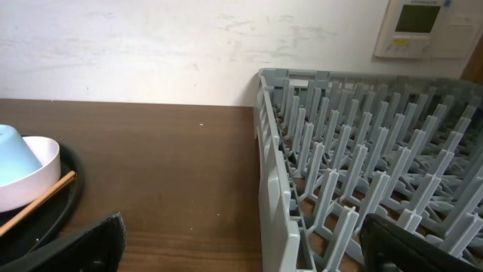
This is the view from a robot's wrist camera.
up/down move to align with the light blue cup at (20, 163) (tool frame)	8.8cm down.
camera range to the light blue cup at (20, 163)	30.5cm.
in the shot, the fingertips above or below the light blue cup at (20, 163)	Below.
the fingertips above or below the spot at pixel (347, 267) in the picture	Above.
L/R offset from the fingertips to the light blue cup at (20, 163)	27.7cm to the left.
